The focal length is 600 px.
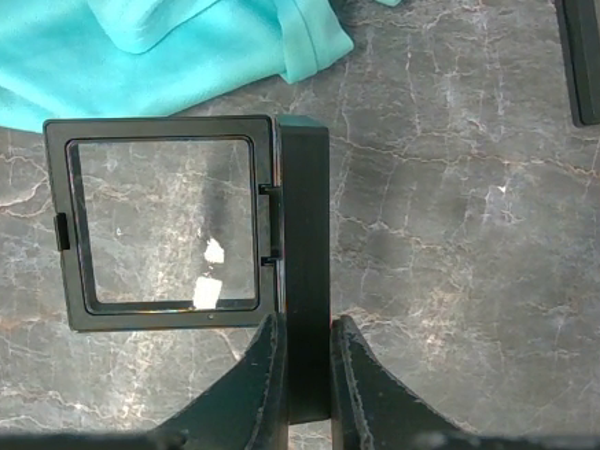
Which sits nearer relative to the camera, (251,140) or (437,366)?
(251,140)

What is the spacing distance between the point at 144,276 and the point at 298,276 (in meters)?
0.16

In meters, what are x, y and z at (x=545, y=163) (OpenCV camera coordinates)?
(0.104, -0.026, 0.249)

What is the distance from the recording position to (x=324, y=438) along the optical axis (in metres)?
0.26

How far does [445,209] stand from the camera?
254mm

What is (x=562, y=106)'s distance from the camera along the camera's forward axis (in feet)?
0.81

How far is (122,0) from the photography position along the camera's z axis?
0.24 metres

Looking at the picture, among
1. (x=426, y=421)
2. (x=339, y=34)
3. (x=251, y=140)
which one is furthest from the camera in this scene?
(x=339, y=34)

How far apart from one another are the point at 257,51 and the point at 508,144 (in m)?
0.11

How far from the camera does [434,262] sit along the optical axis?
254 mm

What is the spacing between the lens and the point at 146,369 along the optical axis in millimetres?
271

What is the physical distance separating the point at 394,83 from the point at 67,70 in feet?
0.45

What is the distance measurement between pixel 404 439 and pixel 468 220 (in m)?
0.19

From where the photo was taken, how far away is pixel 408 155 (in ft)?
0.84

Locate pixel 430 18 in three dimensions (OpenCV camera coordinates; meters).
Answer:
(0.056, -0.087, 0.254)

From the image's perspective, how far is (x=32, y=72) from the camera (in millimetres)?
252

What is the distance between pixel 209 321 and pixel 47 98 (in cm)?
12.5

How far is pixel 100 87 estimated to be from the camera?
0.842 ft

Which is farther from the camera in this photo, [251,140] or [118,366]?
[118,366]

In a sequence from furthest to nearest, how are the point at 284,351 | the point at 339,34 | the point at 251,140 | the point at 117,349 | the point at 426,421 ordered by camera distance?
the point at 117,349 > the point at 339,34 > the point at 251,140 > the point at 284,351 > the point at 426,421

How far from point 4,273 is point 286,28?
171mm

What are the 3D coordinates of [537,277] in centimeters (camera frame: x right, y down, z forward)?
(10.2, 2.3, 24.9)

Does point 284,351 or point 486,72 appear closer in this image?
point 284,351
